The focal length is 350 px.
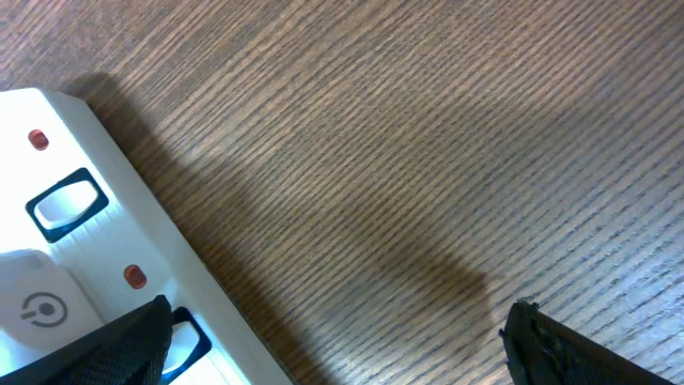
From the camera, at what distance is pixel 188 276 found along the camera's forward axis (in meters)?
0.11

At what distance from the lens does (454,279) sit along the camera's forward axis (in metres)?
0.11

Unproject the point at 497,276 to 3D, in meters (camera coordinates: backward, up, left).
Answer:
(-0.106, -0.026, -0.049)

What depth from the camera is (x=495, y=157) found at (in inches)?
4.22

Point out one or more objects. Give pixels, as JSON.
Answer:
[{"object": "socket", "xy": [64, 257]}]

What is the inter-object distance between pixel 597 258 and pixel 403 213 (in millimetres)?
58

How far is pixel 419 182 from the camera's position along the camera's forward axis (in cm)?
11.1

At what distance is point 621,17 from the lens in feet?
0.33

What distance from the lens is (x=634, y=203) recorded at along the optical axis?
10.0 cm

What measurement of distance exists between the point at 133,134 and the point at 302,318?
0.299ft

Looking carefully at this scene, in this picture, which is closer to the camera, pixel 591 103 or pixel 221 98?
pixel 591 103

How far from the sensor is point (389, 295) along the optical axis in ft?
0.37

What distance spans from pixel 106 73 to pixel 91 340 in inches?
4.10

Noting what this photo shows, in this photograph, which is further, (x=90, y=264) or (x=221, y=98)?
(x=221, y=98)

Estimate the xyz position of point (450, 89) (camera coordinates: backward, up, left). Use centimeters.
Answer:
(-10.9, 3.2, -3.5)

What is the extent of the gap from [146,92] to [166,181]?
3.4cm

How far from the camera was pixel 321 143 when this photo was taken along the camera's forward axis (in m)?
0.12
